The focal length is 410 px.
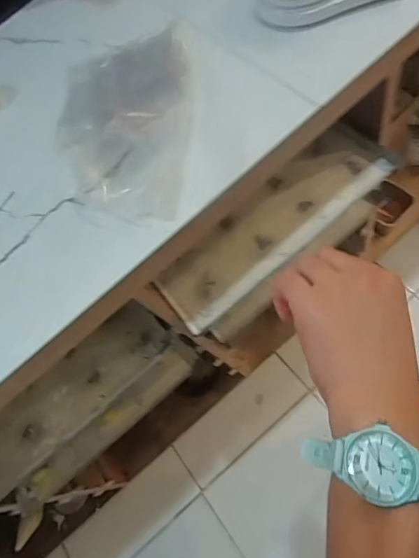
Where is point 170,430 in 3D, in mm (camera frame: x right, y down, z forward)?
(-103, 402, 1106)

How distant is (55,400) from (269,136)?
49.3cm

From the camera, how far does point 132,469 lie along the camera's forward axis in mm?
1096

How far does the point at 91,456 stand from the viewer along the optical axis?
0.723 m

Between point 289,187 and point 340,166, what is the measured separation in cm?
8.5

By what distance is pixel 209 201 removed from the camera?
1.588 feet

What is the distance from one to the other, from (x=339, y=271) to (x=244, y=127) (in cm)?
31.0

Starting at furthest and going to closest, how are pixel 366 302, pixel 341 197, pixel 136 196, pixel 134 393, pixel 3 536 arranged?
pixel 3 536
pixel 134 393
pixel 341 197
pixel 136 196
pixel 366 302

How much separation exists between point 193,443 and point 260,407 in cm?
21.0

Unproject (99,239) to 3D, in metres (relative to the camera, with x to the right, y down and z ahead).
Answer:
(-0.134, -0.048, 0.495)

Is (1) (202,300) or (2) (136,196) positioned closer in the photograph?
(2) (136,196)

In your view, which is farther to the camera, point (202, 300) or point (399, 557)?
point (202, 300)

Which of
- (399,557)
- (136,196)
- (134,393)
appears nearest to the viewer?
(399,557)

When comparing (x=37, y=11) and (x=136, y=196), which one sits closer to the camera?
(x=136, y=196)

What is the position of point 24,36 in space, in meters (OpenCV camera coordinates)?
(-0.313, -0.411, 0.670)

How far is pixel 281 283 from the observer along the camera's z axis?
266 mm

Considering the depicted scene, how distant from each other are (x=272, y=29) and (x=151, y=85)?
17.5cm

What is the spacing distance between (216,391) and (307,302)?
886mm

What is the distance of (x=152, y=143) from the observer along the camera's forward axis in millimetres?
504

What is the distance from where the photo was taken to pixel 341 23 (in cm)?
49.5

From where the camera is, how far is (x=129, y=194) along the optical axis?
48.5 centimetres

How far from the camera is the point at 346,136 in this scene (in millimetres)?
632

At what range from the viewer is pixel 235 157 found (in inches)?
19.52
